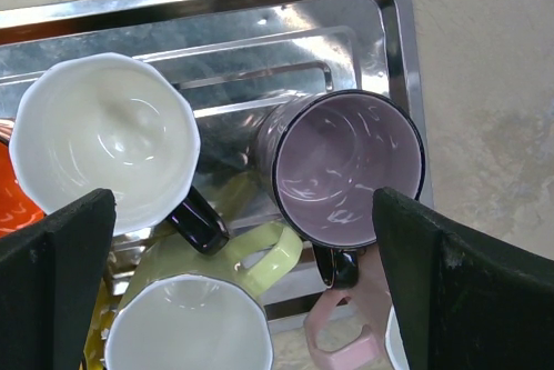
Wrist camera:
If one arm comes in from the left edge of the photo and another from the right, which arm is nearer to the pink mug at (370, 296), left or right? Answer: Right
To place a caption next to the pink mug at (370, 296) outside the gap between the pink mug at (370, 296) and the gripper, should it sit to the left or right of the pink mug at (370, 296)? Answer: Right
